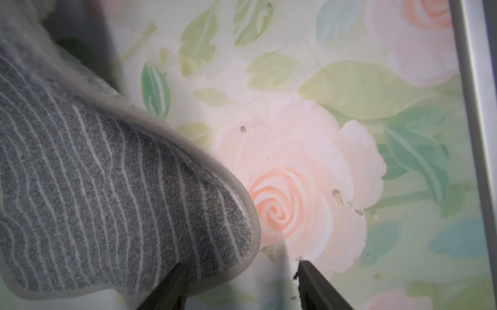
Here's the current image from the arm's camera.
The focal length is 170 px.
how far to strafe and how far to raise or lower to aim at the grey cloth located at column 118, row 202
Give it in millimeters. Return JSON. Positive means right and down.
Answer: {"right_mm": -81, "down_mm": -16}
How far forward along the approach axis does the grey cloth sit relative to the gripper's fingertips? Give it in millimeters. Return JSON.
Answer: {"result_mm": 26}
